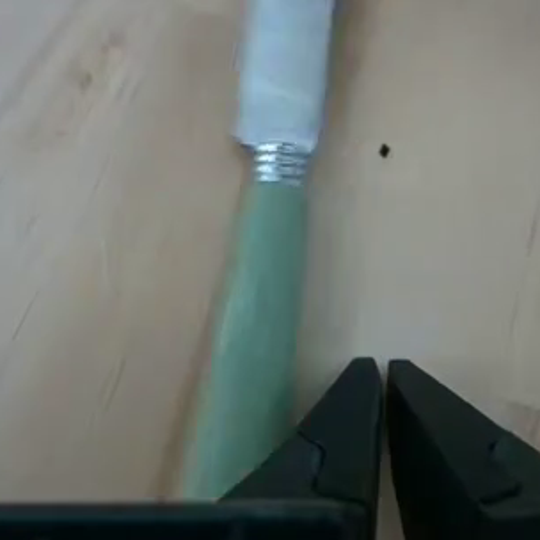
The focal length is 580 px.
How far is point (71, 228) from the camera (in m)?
0.113
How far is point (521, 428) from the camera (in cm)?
11.4
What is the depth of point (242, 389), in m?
0.104
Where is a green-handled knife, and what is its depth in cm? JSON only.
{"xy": [283, 52], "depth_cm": 12.1}
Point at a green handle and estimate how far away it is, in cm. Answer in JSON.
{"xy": [247, 386], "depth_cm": 10.4}
